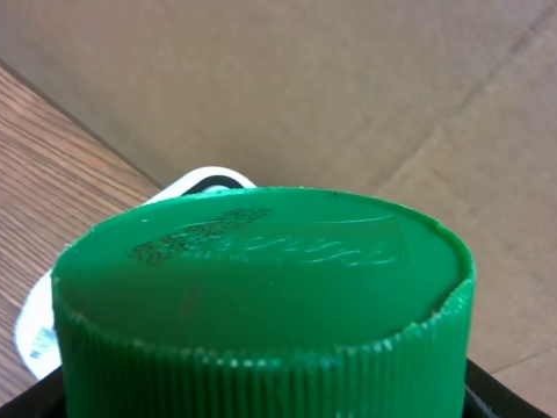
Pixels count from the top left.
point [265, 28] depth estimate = 0.198 m
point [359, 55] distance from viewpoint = 0.183 m
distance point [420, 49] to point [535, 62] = 0.046 m
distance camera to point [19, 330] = 0.158 m
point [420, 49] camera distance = 0.169 m
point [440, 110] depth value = 0.180 m
